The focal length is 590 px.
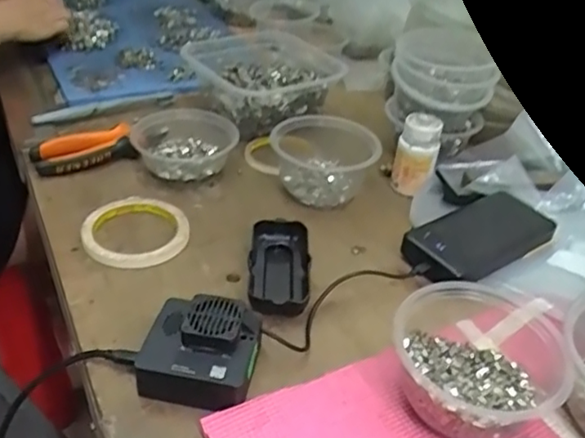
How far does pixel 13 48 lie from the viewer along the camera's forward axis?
32.10 inches

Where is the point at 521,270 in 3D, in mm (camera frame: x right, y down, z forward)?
(217, 49, 561)

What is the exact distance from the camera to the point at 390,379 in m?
0.433

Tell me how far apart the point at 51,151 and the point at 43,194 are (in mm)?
60

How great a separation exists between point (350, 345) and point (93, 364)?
0.649 feet

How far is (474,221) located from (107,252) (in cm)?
35.0

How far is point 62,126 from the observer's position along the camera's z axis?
0.685 m

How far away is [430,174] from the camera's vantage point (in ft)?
2.112

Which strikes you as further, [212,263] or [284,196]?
[284,196]

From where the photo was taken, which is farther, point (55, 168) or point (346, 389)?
point (55, 168)

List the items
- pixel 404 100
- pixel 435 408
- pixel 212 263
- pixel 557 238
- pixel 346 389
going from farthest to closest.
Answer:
pixel 404 100 → pixel 557 238 → pixel 212 263 → pixel 346 389 → pixel 435 408

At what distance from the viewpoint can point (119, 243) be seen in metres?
0.546

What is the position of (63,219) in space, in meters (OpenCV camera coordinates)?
(-0.220, 0.000, 0.569)

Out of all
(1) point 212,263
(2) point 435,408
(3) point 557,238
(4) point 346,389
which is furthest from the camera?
(3) point 557,238

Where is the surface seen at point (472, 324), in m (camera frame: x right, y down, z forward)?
(0.150, 0.087, 0.492)

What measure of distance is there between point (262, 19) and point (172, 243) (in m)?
0.631

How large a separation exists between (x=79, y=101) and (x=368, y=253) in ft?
1.355

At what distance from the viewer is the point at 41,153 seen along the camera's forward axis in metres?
0.613

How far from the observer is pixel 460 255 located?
1.808ft

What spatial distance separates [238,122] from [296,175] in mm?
116

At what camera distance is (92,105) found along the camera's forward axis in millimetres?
721

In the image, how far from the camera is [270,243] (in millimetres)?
557

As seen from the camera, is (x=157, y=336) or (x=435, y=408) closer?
(x=435, y=408)
